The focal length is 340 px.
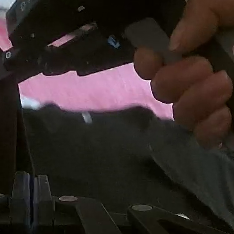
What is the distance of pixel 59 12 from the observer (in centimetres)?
17.1

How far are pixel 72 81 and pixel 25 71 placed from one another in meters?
0.28

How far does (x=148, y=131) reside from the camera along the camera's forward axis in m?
0.40

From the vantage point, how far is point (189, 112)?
0.551 ft

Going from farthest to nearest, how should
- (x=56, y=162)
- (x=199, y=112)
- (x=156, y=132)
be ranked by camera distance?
(x=156, y=132) > (x=56, y=162) > (x=199, y=112)

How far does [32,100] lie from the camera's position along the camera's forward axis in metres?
0.39

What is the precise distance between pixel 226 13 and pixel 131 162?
203 millimetres

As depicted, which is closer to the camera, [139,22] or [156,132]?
[139,22]

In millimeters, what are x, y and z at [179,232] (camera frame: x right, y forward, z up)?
(19, 89, -32)

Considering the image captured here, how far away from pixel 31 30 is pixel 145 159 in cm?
20.8

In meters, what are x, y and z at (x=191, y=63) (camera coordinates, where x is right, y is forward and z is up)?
(0.039, 0.165, 0.026)

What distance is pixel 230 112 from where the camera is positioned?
16.5 centimetres

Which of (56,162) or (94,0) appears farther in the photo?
(56,162)

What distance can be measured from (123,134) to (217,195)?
0.12 metres

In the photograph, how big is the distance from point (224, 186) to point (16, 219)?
299mm

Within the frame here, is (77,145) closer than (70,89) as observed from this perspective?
Yes

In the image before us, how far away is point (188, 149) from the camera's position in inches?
15.54

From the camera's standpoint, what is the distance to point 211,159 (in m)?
0.39

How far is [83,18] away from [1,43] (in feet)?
1.34

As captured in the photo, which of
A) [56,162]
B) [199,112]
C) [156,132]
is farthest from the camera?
[156,132]

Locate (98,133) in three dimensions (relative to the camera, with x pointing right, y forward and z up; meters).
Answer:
(-0.020, 0.360, -0.018)

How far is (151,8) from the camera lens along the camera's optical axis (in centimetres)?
18.3

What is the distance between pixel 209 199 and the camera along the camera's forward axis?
0.32 meters
